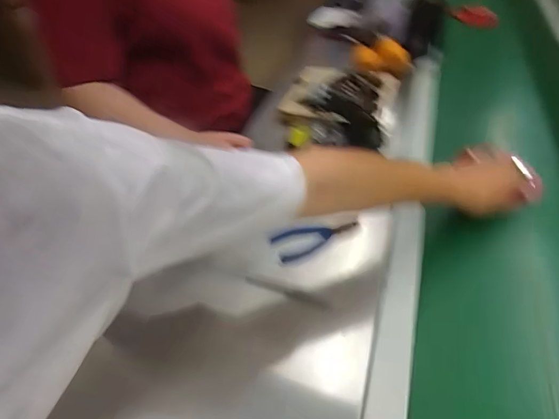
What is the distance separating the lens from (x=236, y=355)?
0.523m

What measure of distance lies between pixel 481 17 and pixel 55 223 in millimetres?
1181

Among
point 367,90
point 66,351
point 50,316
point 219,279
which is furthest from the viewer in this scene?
point 367,90

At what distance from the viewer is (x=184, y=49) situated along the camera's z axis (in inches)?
34.55

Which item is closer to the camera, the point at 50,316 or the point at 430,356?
the point at 50,316

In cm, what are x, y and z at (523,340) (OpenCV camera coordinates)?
(55.1, 29.5, 86.5)

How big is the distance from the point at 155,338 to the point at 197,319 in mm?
60

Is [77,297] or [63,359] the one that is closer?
[77,297]

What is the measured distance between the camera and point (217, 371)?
52.0 centimetres

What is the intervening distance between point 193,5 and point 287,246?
2.763 feet

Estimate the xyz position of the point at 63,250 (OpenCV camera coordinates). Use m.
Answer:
(-0.132, 0.025, 0.234)

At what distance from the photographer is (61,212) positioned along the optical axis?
0.223 meters

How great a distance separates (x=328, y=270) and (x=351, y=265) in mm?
34

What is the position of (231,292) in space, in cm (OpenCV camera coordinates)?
(-6.3, 11.0, 50.6)

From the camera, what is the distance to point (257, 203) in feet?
1.047

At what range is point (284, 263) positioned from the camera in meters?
0.498

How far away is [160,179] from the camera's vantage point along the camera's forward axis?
0.271 metres

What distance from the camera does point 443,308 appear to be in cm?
92.9

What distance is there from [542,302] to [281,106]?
714 mm

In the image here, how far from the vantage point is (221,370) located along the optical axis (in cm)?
52.1

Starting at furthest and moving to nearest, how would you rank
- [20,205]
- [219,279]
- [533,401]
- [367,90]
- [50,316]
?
[533,401] → [367,90] → [219,279] → [50,316] → [20,205]

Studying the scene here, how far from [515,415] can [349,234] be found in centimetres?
68.1
